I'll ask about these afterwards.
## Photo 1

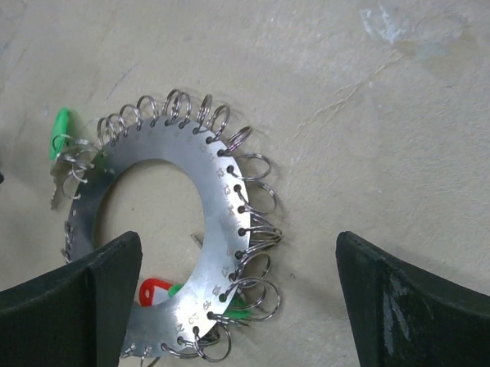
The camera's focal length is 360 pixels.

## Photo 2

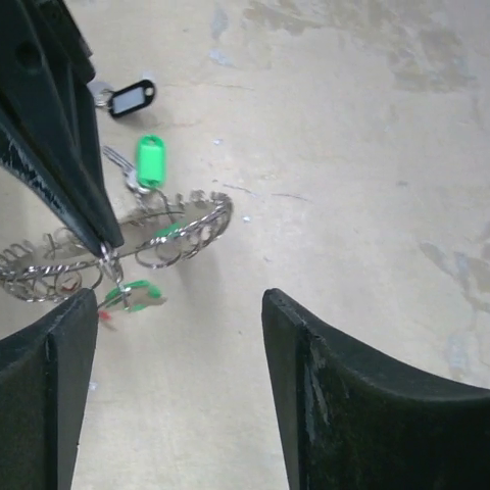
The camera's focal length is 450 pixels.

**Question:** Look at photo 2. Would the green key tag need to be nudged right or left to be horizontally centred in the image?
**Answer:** right

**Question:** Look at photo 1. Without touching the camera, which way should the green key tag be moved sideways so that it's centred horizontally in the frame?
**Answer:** right

